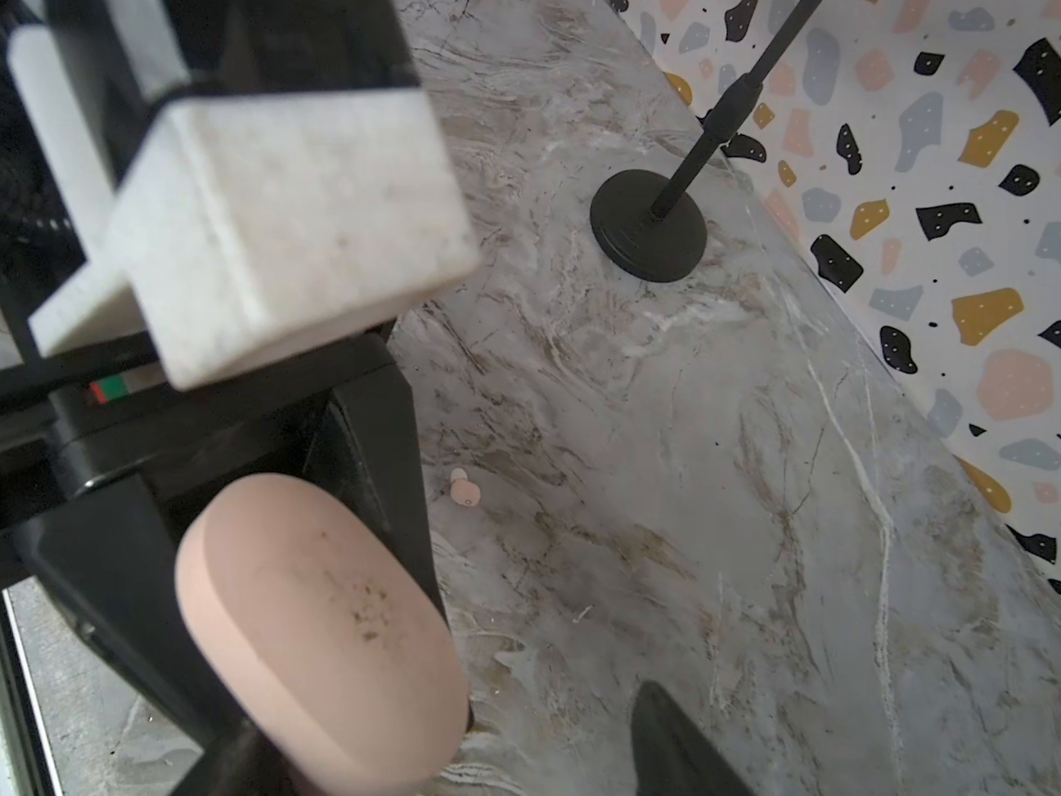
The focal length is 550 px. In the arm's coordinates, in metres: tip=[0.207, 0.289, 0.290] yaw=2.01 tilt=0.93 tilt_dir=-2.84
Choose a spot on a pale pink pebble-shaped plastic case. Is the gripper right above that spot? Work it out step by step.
Pale pink pebble-shaped plastic case: at (315, 645)
Going straight down, the gripper lands at: (449, 713)
Gap right in the image ~ -0.024 m
Gap up in the image ~ 0.010 m
Image right, in the arm's axes = (cos(yaw), sin(yaw)) = (cos(2.01), sin(2.01)) = (-0.425, 0.905)
Image up, in the arm's axes = (-sin(yaw), cos(yaw)) = (-0.905, -0.425)
Move = gap right * image right + gap up * image up = -0.024 * (-0.425, 0.905) + 0.010 * (-0.905, -0.425) = (0.001, -0.026) m
Goal = tip + move = (0.207, 0.289) + (0.001, -0.026) = (0.208, 0.263) m
Distance to move = sqrt(0.001**2 + (-0.026)**2) = 0.026 m
Lined up (within 0.02 m)? 0.026 >= 0.02, so no
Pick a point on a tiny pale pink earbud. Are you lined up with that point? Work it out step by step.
Tiny pale pink earbud: at (462, 488)
Going straight down, the gripper lands at: (449, 713)
Gap right in the image ~ 0.056 m
Gap up in the image ~ 0.122 m
Image right, in the arm's axes = (cos(yaw), sin(yaw)) = (cos(2.01), sin(2.01)) = (-0.425, 0.905)
Image up, in the arm's axes = (-sin(yaw), cos(yaw)) = (-0.905, -0.425)
Move = gap right * image right + gap up * image up = 0.056 * (-0.425, 0.905) + 0.122 * (-0.905, -0.425) = (-0.134, -0.001) m
Goal = tip + move = (0.207, 0.289) + (-0.134, -0.001) = (0.073, 0.288) m
Distance to move = sqrt((-0.134)**2 + (-0.001)**2) = 0.134 m
Lined up (within 0.02 m)? 0.134 >= 0.02, so no
